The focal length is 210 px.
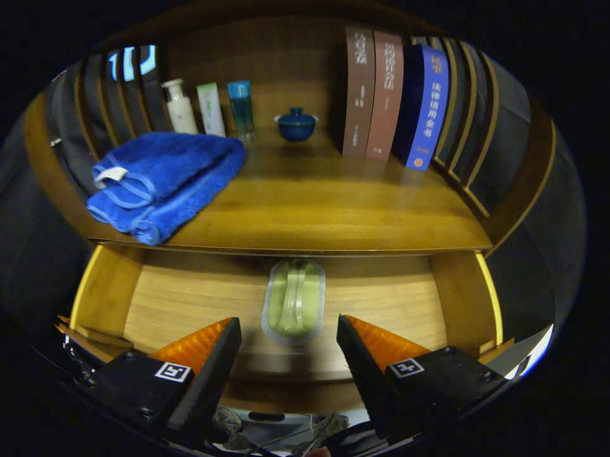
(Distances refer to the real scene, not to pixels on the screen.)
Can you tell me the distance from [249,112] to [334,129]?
185mm

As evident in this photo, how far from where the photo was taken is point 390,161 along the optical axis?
301mm

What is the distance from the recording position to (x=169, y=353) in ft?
0.229

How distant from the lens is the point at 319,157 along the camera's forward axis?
29.9 cm

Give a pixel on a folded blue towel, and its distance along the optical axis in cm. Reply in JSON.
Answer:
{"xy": [162, 180], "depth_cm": 16.1}

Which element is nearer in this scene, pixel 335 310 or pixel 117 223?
pixel 117 223

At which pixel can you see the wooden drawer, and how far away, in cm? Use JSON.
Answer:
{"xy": [175, 298], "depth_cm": 24.4}

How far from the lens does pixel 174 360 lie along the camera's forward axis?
0.065m

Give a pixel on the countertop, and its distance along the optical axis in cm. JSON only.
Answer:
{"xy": [321, 209], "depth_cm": 21.8}

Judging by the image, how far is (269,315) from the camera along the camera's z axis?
0.231 meters

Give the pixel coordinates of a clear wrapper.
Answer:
(293, 301)

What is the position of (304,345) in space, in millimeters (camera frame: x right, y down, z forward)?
(2, 164, 217)

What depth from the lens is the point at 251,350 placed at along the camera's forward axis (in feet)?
0.684

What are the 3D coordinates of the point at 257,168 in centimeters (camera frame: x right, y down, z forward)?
(-6.5, -9.8, 27.7)

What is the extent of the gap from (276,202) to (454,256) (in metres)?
0.253

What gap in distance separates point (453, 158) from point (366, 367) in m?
0.335

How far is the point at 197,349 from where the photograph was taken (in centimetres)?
8.1

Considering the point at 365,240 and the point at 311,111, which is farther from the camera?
the point at 311,111

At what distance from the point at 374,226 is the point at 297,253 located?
86 mm

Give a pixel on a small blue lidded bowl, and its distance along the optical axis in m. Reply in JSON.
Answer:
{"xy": [296, 124], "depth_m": 0.291}

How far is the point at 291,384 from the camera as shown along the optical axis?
17.9cm

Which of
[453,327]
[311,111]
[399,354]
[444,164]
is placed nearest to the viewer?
[399,354]
